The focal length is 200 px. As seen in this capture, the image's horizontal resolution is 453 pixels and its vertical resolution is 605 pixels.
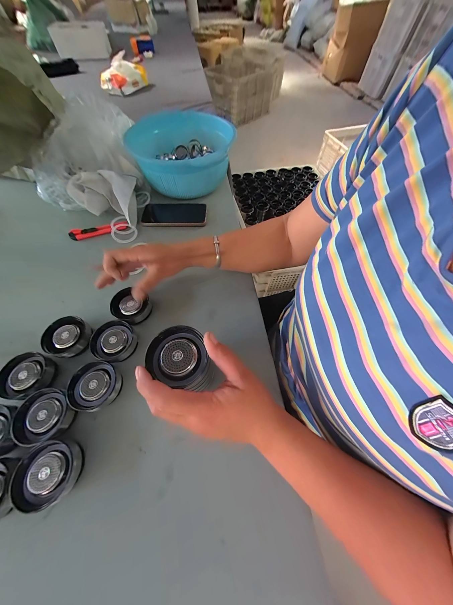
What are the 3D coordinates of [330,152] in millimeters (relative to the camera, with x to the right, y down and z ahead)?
(775, -1116, 1455)

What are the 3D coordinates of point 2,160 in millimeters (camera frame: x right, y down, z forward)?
(-541, -342, 473)

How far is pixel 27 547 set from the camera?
0.229 metres

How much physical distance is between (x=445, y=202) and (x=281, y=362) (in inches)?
10.84

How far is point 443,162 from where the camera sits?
0.153 m

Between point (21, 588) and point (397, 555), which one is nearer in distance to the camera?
point (397, 555)

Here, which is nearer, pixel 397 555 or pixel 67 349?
pixel 397 555

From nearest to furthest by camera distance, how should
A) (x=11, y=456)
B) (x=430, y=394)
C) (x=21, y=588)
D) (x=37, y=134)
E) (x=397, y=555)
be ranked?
(x=430, y=394), (x=397, y=555), (x=21, y=588), (x=11, y=456), (x=37, y=134)

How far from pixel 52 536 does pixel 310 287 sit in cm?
43.9

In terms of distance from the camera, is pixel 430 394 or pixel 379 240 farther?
pixel 379 240

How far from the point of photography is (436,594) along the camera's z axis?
0.162 meters

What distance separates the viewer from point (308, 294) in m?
0.250

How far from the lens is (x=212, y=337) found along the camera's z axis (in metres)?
0.215

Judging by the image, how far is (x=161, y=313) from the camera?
379 millimetres

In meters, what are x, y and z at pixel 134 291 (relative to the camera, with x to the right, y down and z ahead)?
(-0.143, -0.016, 0.303)

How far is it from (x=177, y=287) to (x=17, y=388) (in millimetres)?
283

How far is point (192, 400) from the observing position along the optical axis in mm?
189

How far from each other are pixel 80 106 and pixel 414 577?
3.531ft

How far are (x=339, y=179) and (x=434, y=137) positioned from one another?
0.101 meters

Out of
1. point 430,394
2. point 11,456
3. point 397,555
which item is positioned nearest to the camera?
point 430,394

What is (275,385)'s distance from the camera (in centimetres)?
32.5

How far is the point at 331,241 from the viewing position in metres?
0.229

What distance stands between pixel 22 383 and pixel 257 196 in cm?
110.6
